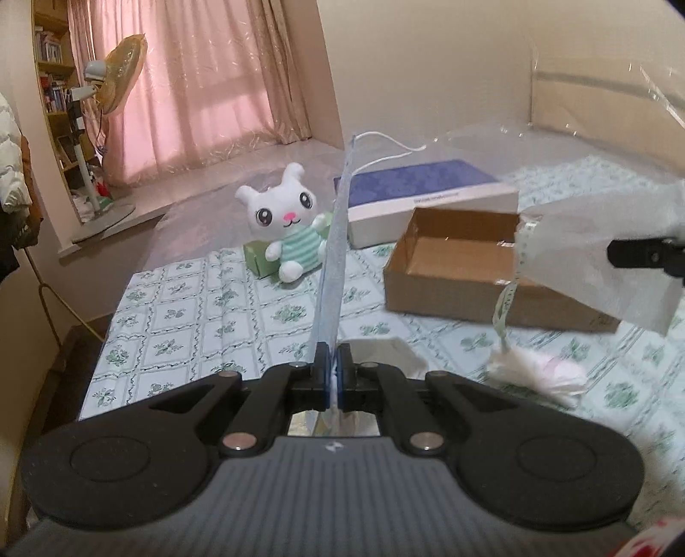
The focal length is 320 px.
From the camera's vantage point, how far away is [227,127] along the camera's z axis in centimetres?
178.9

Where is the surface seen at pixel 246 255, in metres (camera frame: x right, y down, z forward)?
(-0.164, -0.031, 0.592)

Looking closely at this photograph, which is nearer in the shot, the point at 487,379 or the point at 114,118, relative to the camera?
the point at 487,379

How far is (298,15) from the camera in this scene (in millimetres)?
1254

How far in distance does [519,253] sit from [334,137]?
4.508 ft

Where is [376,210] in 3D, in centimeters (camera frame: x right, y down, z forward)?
(7.9, -11.3, 57.8)

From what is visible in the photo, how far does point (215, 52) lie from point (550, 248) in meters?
2.09

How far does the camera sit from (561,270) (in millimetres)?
192

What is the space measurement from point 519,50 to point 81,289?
8.834 ft

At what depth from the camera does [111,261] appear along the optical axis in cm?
122.5

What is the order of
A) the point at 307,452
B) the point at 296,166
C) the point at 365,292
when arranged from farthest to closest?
the point at 296,166 → the point at 365,292 → the point at 307,452

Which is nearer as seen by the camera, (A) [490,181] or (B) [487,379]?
(B) [487,379]

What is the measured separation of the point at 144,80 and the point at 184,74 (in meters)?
0.27

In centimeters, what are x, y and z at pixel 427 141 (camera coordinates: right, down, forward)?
(41.3, -56.8, 127.1)

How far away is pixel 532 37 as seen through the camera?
48.00 inches

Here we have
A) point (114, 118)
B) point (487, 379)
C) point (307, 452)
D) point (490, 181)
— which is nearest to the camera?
point (307, 452)

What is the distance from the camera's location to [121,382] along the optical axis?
1.200 feet

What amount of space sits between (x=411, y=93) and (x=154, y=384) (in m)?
1.48

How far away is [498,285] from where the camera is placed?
337 millimetres

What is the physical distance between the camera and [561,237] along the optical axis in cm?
18.8

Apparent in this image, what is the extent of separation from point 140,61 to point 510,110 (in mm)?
1993

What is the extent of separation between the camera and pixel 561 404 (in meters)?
0.25

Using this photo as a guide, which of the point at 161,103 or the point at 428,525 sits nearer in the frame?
the point at 428,525
